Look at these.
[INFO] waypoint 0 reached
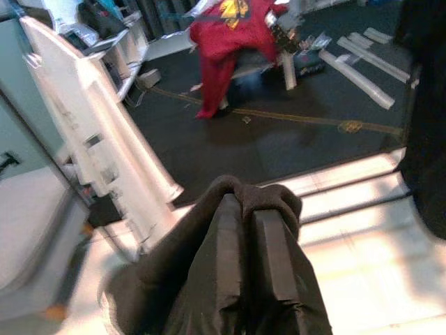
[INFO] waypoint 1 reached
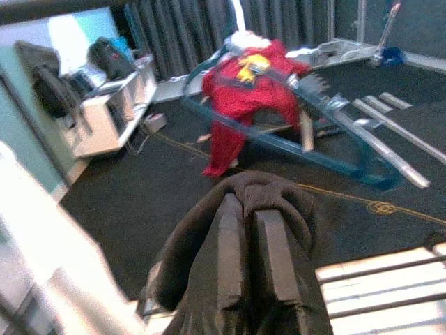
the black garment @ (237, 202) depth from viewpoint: 9.3 centimeters
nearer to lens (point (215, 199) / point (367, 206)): point (215, 199)
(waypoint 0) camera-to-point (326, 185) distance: 108.5 centimeters
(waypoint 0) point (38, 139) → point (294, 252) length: 57.5 centimeters
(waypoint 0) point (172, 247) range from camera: 10.5 centimeters
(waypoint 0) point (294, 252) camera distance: 6.9 centimeters
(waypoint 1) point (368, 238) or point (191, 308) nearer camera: point (191, 308)
